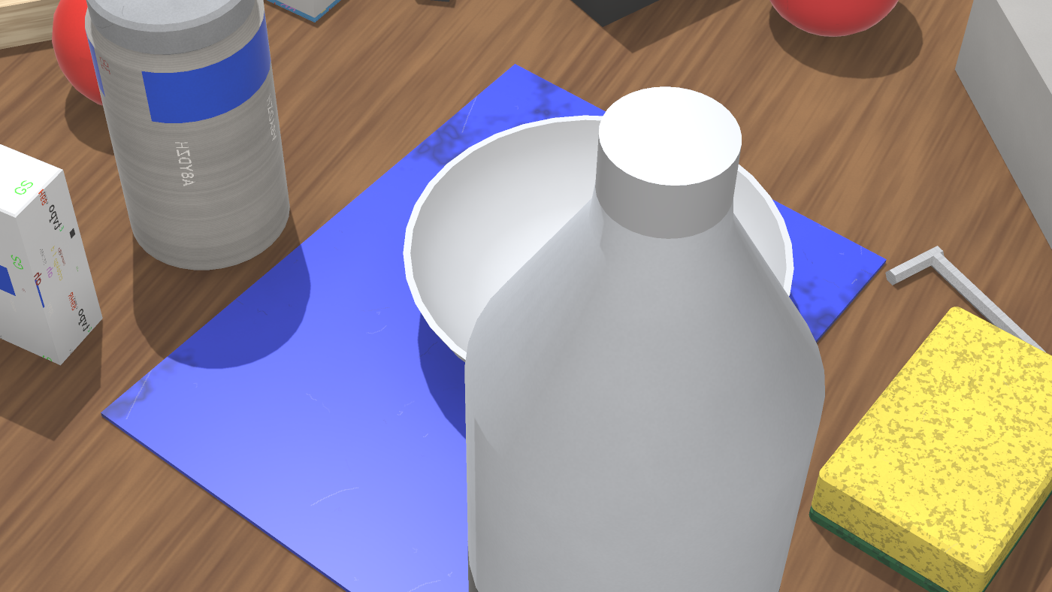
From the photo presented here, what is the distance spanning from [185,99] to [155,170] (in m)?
0.044

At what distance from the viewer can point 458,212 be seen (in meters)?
0.736

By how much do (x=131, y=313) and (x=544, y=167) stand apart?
7.52 inches

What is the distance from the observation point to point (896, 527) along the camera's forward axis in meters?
0.630

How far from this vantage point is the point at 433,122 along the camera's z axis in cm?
80.9

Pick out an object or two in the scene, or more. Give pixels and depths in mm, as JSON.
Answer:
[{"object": "bottle", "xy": [642, 381], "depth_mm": 374}]

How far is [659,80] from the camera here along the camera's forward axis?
2.730ft

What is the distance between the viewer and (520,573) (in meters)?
0.425

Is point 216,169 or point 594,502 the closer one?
point 594,502

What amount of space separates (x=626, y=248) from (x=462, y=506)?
1.041 feet

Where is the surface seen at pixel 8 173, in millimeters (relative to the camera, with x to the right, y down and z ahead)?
(-200, -47, 655)

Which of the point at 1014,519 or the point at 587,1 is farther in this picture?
the point at 587,1

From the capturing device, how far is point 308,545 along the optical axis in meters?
0.650

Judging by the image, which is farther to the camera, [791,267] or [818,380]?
[791,267]

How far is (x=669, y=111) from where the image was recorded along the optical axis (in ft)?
1.182

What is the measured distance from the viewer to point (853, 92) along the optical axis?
0.828m

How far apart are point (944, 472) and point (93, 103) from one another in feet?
1.428

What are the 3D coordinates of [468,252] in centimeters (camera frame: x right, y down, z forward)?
(-2.5, -1.9, 73.4)
